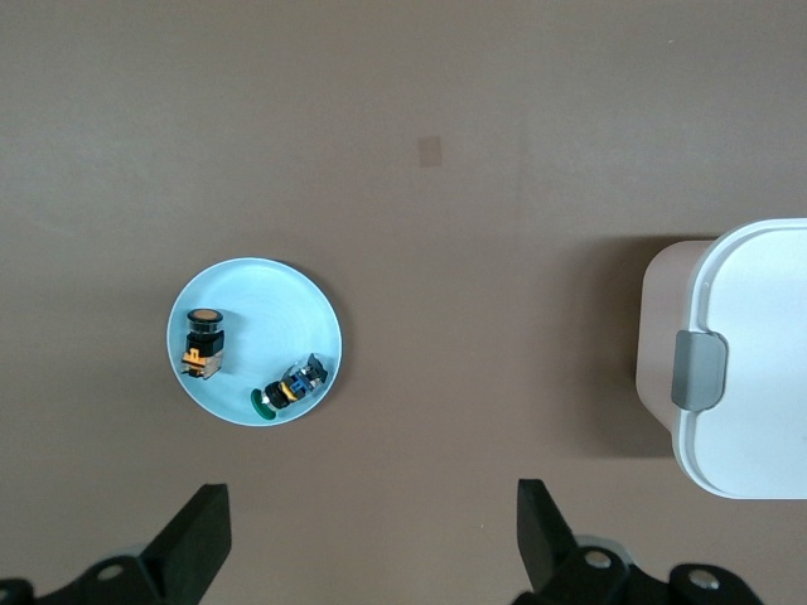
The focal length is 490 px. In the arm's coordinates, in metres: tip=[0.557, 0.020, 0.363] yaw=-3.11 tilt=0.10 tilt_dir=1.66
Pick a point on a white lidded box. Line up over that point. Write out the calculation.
White lidded box: at (745, 366)
Going straight down, the gripper lands at: (395, 299)
Error right in the image ≈ 0.279 m
Error up in the image ≈ -0.031 m
Image right, in the arm's axes = (cos(yaw), sin(yaw)) = (cos(-3.11), sin(-3.11)) = (-1.000, -0.032)
Image up, in the arm's axes = (-sin(yaw), cos(yaw)) = (0.032, -1.000)
Move = error right × image right + error up × image up = 0.279 × (-1.000, -0.032) + (-0.031) × (0.032, -1.000) = (-0.280, 0.022) m
New position = tip + move = (0.557, 0.020) + (-0.280, 0.022) = (0.277, 0.042) m
Distance to move = √((-0.280)² + 0.022²) = 0.281 m
Already lined up (within 0.02 m)? 0.281 ≥ 0.02, so no
